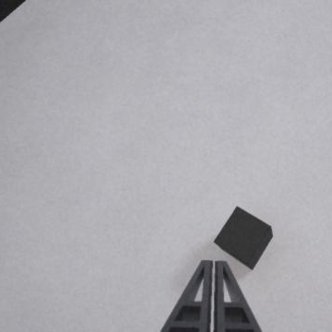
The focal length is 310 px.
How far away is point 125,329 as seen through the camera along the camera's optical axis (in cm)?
17.7

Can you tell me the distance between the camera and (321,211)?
0.163 m

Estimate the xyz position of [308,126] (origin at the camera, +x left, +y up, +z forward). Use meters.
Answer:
(-0.093, 0.026, 0.187)

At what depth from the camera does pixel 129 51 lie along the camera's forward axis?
0.275 metres

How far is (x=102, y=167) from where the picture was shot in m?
0.231

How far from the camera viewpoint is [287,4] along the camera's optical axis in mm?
238

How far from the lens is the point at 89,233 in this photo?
211 mm

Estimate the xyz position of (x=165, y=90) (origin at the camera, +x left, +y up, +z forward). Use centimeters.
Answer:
(-0.1, 5.9, 24.2)

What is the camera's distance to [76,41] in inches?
11.97

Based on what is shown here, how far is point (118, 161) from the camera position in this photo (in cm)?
22.8

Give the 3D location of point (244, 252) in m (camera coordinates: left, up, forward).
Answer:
(-0.039, -0.043, 0.147)

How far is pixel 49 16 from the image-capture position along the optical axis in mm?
337

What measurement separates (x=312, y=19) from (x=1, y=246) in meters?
0.281
